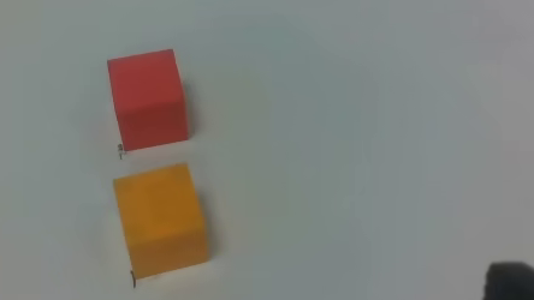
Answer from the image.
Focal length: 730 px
If a hook dragged the orange cube at x=161, y=216 horizontally until it reached the nearer side edge of the picture, would it move left or right? Answer: Left
For a person standing where the camera is and facing the same way, which hand, right or left, is farther from the orange cube at x=161, y=216? Answer: Right
